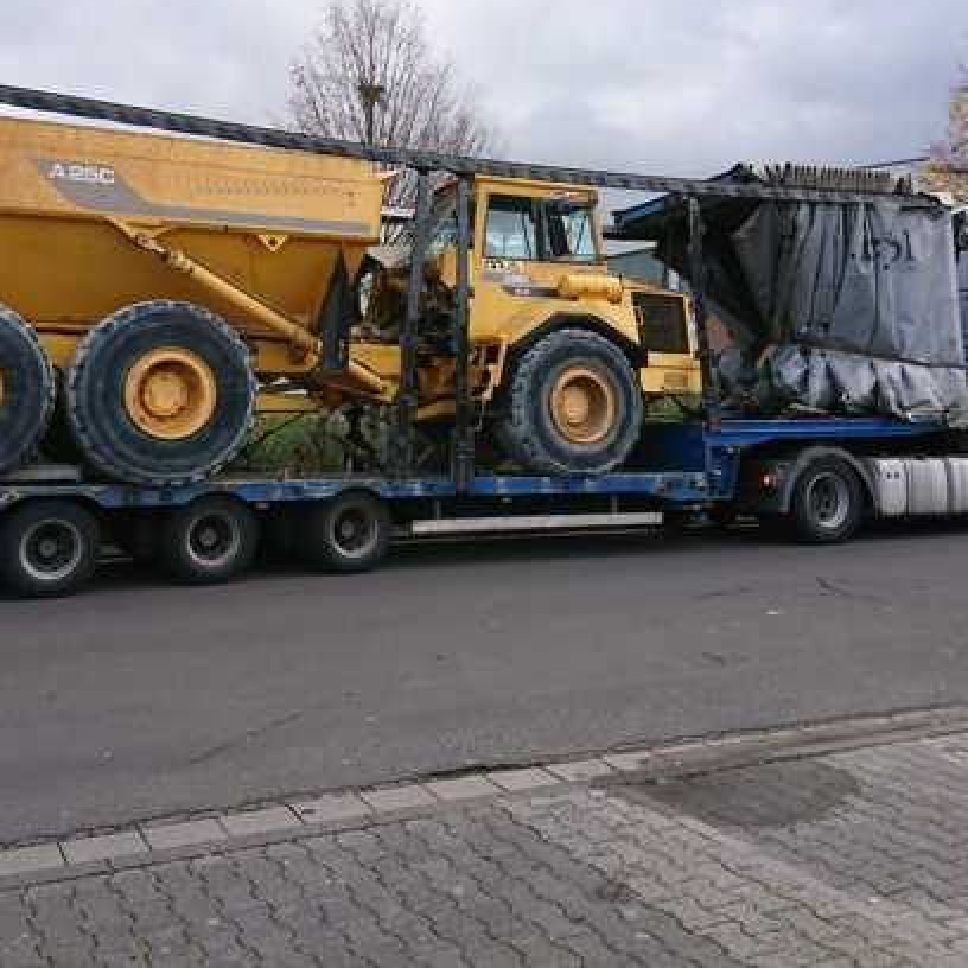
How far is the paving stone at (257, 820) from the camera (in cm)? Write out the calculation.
Opposite edges: (224, 827), (297, 817)
Physical size: about 26.8 cm
Apparent size = sqrt((297 - 224)^2 + (827 - 817)^2) = 74 px
Focal length: about 1230 px
Distance = focal length * physical size / apparent size = 1230 * 26.8 / 74 = 445.5 cm
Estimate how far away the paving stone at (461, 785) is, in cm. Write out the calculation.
Opposite edges: (435, 792), (493, 783)
Physical size: about 22.8 cm
Apparent size = sqrt((493 - 435)^2 + (792 - 783)^2) = 59 px
Distance = focal length * physical size / apparent size = 1230 * 22.8 / 59 = 475.3 cm
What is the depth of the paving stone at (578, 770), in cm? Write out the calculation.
Opposite edges: (553, 776), (611, 765)
Physical size: about 24.4 cm
Apparent size = sqrt((611 - 553)^2 + (776 - 765)^2) = 59 px
Distance = focal length * physical size / apparent size = 1230 * 24.4 / 59 = 508.7 cm
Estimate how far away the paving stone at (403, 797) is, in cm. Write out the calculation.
Opposite edges: (362, 806), (437, 794)
Physical size: about 28.9 cm
Apparent size = sqrt((437 - 362)^2 + (806 - 794)^2) = 76 px
Distance = focal length * physical size / apparent size = 1230 * 28.9 / 76 = 467.7 cm
